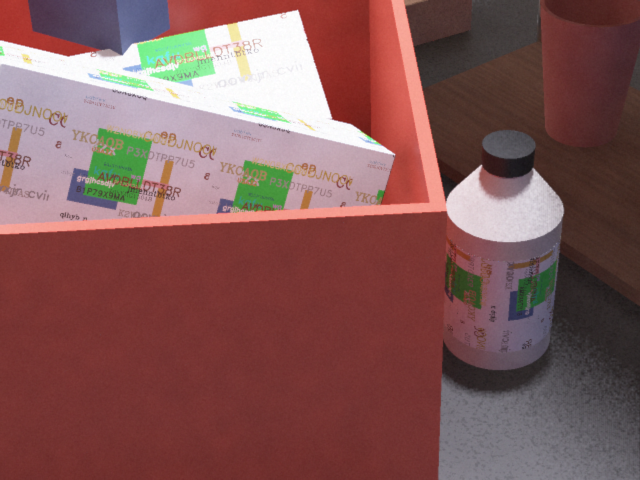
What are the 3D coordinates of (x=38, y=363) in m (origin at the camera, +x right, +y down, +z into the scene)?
(-0.128, 0.056, 0.538)

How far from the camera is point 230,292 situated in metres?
0.517

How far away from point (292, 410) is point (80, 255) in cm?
13.0

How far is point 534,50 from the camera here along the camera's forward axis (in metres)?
1.033

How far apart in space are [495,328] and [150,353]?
0.830 ft

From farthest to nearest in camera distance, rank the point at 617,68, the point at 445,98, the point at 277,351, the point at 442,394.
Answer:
1. the point at 445,98
2. the point at 617,68
3. the point at 442,394
4. the point at 277,351

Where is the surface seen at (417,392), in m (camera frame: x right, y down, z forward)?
(0.046, 0.072, 0.558)

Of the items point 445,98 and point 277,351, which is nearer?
point 277,351

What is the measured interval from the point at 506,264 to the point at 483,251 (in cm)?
1.5

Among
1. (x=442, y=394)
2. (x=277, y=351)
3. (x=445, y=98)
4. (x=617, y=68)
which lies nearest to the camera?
(x=277, y=351)

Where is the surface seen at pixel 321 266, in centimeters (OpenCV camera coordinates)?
(0.1, 1.1, 51.0)

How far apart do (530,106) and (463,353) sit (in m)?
0.296

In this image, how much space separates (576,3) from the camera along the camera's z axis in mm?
902

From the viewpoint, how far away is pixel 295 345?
53.7 cm

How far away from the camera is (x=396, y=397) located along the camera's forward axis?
0.560 m

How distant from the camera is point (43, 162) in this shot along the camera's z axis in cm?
54.1

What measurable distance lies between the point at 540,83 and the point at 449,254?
0.330 m

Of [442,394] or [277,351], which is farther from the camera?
[442,394]

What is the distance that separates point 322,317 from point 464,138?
0.428 metres

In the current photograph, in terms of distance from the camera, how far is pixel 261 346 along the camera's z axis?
1.761 ft

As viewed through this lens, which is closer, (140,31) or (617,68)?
(140,31)

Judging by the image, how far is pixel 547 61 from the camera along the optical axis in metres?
0.881

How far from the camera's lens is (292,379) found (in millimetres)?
550
